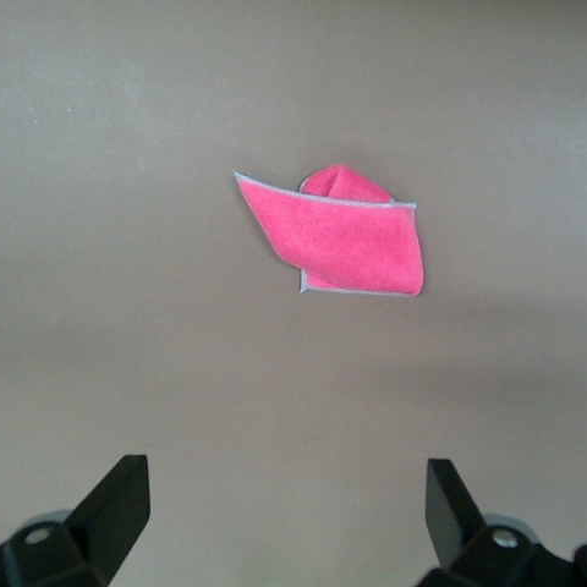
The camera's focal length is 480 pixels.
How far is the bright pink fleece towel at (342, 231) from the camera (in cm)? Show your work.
Physical size ≈ 16.0 cm
Edges: (269, 238), (415, 226)
Apparent size = √((415 - 269)² + (238 - 226)²) = 146 px
Distance = focal length · physical size / apparent size = 480 · 16.0 / 146 = 52.6 cm
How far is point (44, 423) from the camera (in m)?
0.588
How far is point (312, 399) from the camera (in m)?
0.581
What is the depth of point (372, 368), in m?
0.573
